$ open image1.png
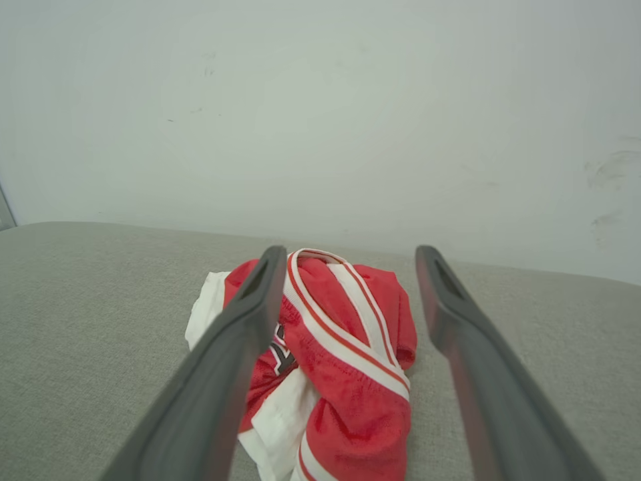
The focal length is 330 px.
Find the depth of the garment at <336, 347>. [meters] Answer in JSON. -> {"estimate_m": 0.205}
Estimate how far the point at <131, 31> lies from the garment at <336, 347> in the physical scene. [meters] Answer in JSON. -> {"estimate_m": 0.750}
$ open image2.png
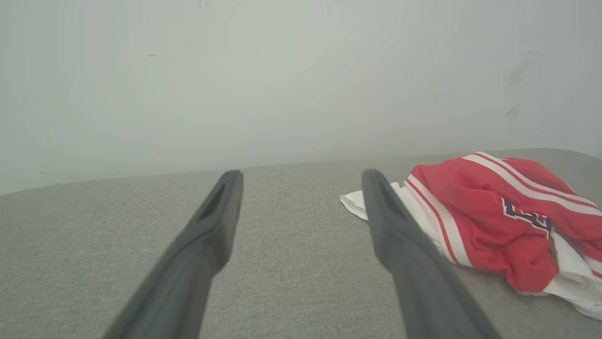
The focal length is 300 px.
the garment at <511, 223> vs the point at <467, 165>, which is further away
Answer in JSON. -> {"estimate": "point at <467, 165>"}
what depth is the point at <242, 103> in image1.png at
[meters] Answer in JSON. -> {"estimate_m": 0.641}
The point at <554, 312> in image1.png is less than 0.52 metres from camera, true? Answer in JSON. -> {"estimate": true}
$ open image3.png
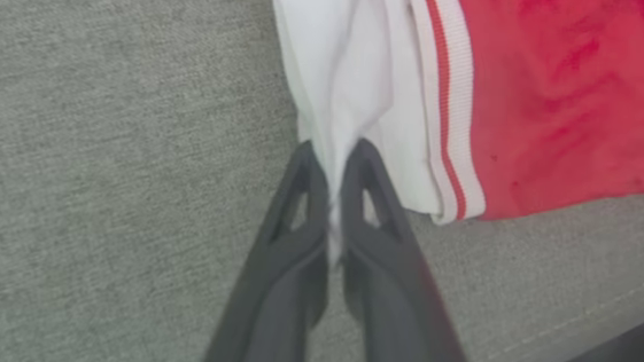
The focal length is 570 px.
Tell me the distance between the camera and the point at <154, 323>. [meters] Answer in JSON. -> {"estimate_m": 0.157}
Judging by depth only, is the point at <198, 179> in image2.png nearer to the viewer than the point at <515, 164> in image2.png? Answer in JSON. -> {"estimate": false}
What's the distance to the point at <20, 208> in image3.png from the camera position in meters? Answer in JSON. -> {"estimate_m": 0.147}
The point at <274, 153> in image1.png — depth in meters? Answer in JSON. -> {"estimate_m": 0.663}
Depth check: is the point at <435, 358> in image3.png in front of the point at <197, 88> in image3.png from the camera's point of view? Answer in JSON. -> {"estimate": true}
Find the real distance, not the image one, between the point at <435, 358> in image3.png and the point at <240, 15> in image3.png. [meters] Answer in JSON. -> {"estimate_m": 0.120}
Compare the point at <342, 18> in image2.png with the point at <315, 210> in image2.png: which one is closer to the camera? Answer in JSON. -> {"estimate": "point at <315, 210> in image2.png"}
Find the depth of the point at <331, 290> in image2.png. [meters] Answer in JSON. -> {"estimate_m": 0.266}
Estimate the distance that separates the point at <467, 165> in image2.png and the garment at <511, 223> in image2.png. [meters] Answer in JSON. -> {"estimate_m": 0.069}
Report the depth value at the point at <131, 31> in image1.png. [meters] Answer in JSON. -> {"estimate_m": 0.647}
